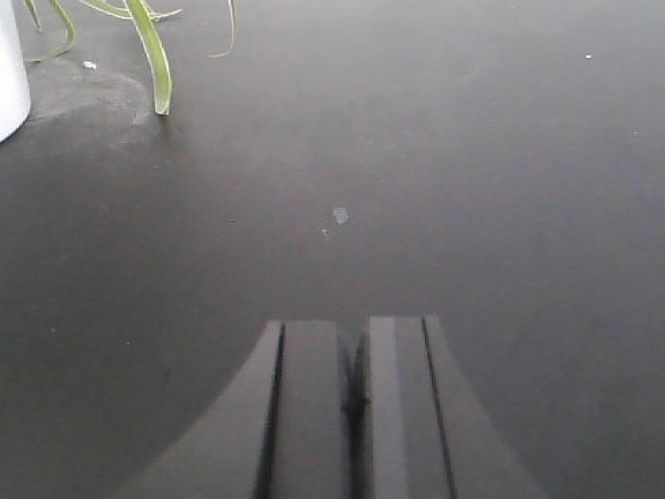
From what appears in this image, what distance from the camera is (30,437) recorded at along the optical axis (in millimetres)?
268

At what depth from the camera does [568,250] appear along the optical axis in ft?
1.100

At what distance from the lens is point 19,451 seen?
0.863 ft

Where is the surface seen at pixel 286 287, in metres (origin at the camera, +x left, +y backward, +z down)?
(0.022, -0.326, 0.019)

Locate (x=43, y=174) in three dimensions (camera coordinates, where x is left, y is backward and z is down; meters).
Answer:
(0.175, -0.409, -0.046)

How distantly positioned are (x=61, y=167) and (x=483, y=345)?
0.279 m

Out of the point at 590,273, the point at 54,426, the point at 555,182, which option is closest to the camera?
the point at 54,426

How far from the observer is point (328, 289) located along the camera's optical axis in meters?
0.323

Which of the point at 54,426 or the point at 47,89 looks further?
the point at 47,89

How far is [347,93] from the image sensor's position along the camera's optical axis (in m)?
0.478

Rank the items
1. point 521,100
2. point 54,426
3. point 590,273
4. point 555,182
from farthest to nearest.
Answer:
point 521,100
point 555,182
point 590,273
point 54,426

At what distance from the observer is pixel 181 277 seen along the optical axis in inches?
13.20

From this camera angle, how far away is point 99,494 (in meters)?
0.249

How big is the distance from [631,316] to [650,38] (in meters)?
0.331

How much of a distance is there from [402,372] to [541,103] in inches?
15.54

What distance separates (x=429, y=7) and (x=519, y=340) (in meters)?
0.409

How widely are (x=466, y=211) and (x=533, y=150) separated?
7.8 cm

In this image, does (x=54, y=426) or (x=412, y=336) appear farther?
(x=54, y=426)

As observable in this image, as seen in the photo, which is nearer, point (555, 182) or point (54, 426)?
point (54, 426)

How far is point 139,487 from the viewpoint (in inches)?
3.03

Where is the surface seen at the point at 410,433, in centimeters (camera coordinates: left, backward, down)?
(-1.0, -9.0, 2.4)

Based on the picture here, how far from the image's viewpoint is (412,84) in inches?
19.06

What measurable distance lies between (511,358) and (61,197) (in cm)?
26.7
